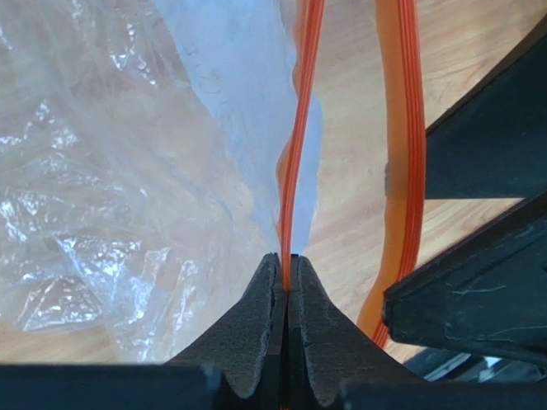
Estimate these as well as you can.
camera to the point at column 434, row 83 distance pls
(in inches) About 14.9 inches from the camera.
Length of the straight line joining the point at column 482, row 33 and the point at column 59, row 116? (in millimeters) Somewhere around 295 millimeters.
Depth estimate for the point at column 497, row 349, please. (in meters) The point at column 497, row 349 sits about 0.112 meters away.
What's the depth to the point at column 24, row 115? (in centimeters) It's roughly 28.9 centimeters from the lens.
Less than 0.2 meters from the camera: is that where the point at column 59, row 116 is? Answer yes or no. no
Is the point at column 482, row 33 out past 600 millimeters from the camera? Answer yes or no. no
